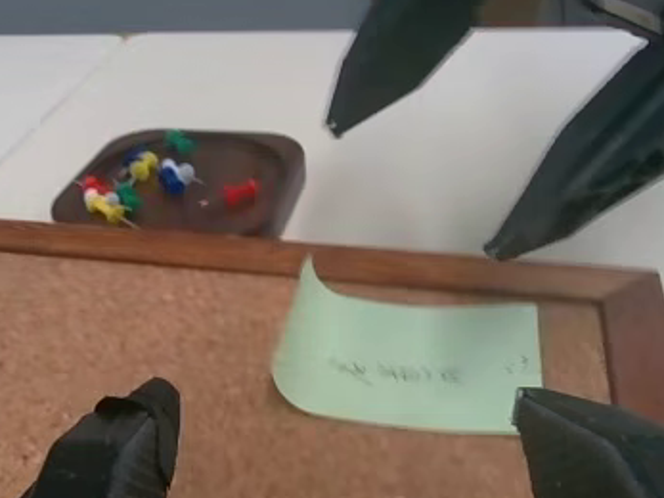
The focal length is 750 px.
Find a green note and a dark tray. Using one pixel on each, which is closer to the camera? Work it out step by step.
Green note: at (441, 370), depth ≈ 20.0 cm
Dark tray: at (222, 159), depth ≈ 31.5 cm
Comparison: 20.0 < 31.5
Closer: green note
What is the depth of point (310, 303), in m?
0.23
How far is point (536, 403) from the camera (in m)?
0.10
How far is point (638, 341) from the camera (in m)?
0.20
